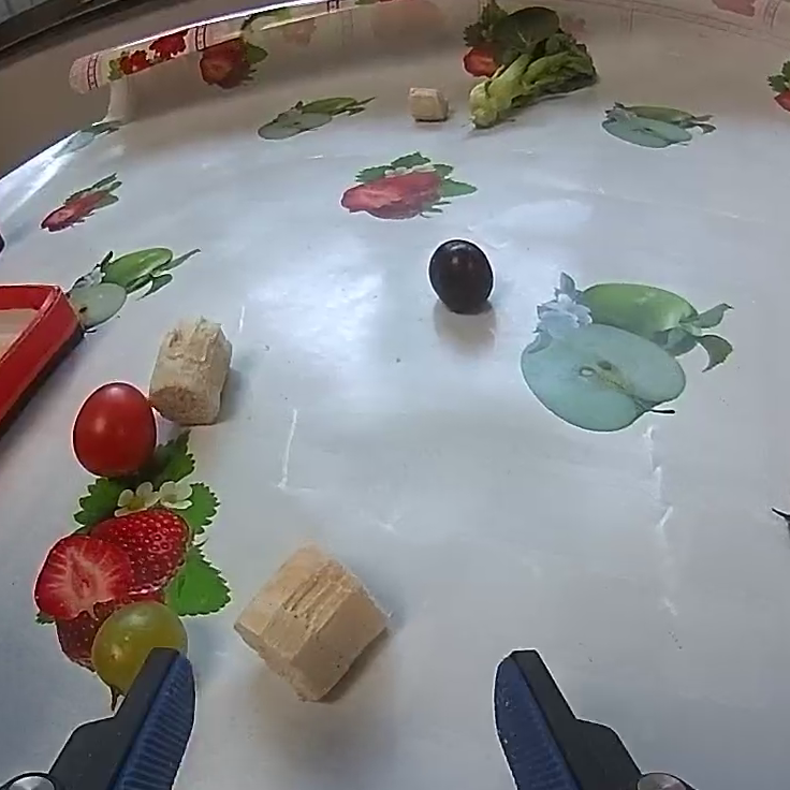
Q: Could you tell me whether the tilted pale block seen at <313, 624> would fit into a gap 0.06 meters wide? Yes or no?
A: yes
Q: open gripper how much for the dark plum seen at <461, 277>? Reply in plain English.
A: The real-world width of the dark plum seen at <461, 277> is close to 0.026 meters.
Q: Out of the leafy vegetable seen at <523, 60> and the tilted pale block seen at <313, 624>, which one is the farther away? Reply in plain English.
A: Of the leafy vegetable seen at <523, 60> and the tilted pale block seen at <313, 624>, the more remote from the camera is the leafy vegetable.
